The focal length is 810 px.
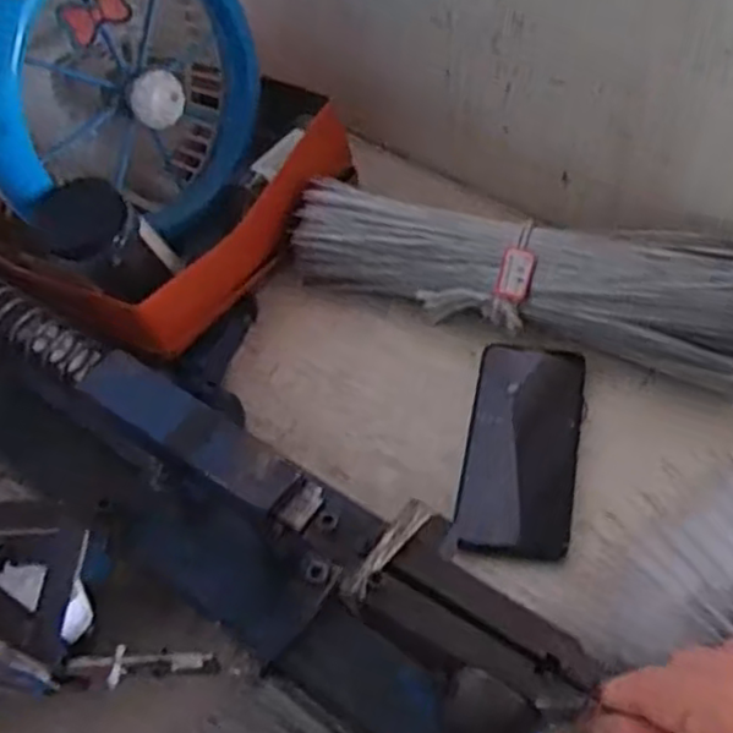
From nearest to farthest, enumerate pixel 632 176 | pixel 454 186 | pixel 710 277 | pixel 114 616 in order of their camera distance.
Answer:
pixel 114 616, pixel 710 277, pixel 632 176, pixel 454 186

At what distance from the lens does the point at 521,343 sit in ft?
1.961

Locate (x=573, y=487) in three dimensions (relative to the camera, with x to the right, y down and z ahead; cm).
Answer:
(14.0, 8.1, 52.8)

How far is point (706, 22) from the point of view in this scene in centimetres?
47.1

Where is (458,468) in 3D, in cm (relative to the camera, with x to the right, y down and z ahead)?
(6.5, 7.0, 55.2)

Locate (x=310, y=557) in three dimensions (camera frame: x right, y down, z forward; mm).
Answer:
(-30, 112, 482)

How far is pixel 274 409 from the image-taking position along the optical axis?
23.58 inches

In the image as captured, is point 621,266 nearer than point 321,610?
No

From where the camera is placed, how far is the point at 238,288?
0.643m

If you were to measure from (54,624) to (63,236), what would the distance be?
0.790 ft

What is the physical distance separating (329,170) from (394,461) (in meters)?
0.257

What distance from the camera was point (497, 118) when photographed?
63.5 centimetres

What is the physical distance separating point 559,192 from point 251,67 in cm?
25.8

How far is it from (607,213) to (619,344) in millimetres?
125

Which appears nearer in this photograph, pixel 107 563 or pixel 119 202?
pixel 107 563

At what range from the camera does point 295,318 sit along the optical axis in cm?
63.8

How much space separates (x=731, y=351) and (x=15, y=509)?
0.464 meters

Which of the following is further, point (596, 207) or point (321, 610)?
point (596, 207)

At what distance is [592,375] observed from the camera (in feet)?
1.888

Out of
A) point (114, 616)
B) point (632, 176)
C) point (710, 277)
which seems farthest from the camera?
point (632, 176)

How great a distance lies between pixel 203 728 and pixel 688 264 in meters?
0.418

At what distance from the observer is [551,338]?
1.923ft

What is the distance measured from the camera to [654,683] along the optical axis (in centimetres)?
29.4
